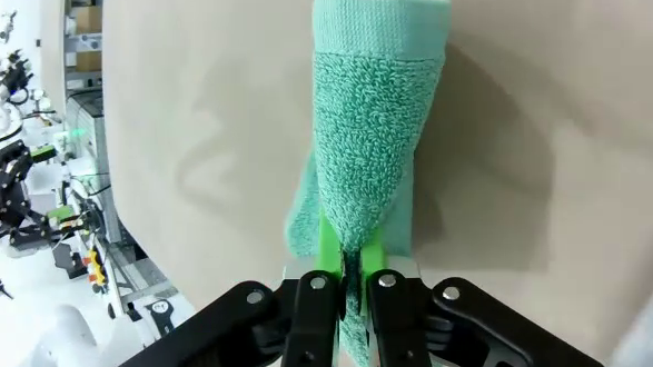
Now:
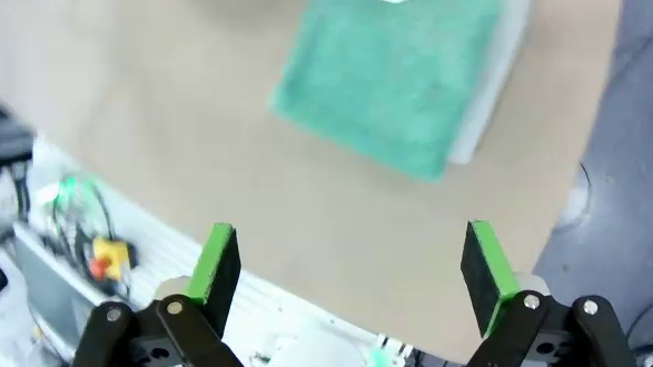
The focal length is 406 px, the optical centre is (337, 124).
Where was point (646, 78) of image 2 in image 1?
out of view
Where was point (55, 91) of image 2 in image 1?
[184, 252]
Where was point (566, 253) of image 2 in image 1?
out of view
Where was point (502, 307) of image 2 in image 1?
on the gripper
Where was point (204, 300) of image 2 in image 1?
on the gripper
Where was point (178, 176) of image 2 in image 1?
out of view
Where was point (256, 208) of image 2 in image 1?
out of view
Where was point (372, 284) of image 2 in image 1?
out of view
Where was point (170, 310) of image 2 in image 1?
on the gripper
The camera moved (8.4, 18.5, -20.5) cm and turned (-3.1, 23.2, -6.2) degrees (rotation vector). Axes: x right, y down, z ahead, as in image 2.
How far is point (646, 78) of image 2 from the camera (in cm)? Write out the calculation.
In image 1: out of view, so can't triangulate
Depth ≈ 98.2 cm
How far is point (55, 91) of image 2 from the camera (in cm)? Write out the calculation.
In image 1: (184, 252)
Lens distortion: too large to triangulate
Depth ≈ 62.2 cm
